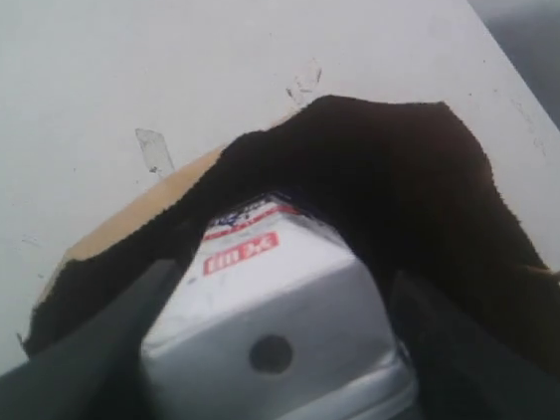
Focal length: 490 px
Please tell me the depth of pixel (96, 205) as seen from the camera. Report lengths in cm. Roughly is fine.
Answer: about 41 centimetres
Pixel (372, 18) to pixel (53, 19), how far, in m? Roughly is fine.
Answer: about 0.31 metres
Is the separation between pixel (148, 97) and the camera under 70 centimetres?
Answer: yes
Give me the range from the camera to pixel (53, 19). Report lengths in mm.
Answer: about 424 millimetres
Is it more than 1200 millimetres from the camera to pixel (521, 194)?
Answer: no
